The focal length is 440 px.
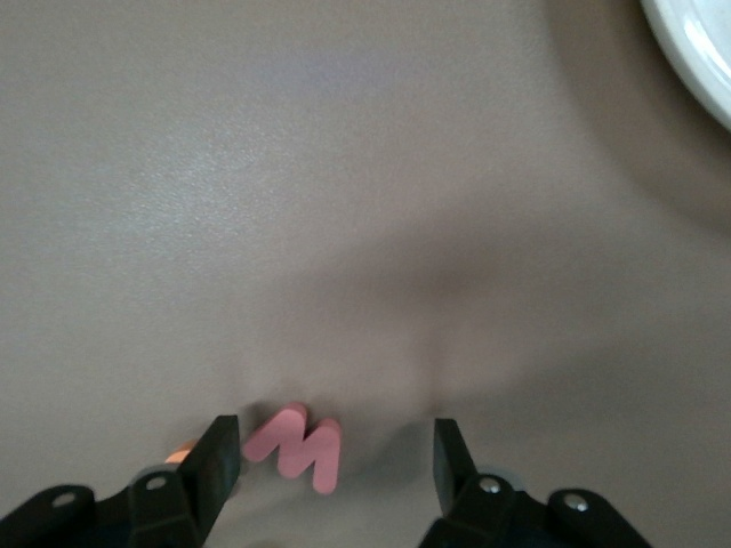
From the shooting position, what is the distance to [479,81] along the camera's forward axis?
15.1 centimetres

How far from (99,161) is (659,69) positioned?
0.196 m

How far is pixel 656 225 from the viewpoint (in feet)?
0.503

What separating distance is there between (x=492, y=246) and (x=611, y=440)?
0.085 metres

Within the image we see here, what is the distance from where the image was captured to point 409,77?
0.497 feet

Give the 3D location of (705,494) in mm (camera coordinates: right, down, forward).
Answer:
(125, 81, 163)

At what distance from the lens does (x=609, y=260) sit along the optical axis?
0.510 feet

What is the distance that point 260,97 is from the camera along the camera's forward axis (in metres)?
0.153

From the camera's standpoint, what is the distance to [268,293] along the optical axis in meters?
0.159

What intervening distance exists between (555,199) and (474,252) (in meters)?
0.034

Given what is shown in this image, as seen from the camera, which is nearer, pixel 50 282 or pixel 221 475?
pixel 221 475

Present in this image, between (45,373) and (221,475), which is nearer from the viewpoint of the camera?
(221,475)

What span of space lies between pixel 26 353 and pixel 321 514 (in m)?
0.126

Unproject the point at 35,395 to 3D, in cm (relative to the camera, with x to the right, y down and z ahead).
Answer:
(-12.5, 4.5, 16.5)

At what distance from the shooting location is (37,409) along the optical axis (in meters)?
0.165

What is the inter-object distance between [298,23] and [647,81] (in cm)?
12.0

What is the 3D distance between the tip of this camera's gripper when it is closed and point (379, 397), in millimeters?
21

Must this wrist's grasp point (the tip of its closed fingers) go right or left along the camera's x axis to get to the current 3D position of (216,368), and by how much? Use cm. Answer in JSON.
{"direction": "left", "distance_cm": 4.5}

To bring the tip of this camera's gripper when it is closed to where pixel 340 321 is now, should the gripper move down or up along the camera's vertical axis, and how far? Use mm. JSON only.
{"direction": "up", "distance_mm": 43}

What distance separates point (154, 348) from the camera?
0.532 ft

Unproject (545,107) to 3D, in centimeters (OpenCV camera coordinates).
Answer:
(6.1, -5.8, 15.1)

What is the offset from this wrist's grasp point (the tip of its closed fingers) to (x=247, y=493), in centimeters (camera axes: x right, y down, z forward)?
(-3.5, 2.3, 0.3)

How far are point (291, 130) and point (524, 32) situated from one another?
86mm

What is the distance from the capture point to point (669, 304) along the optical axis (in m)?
0.156
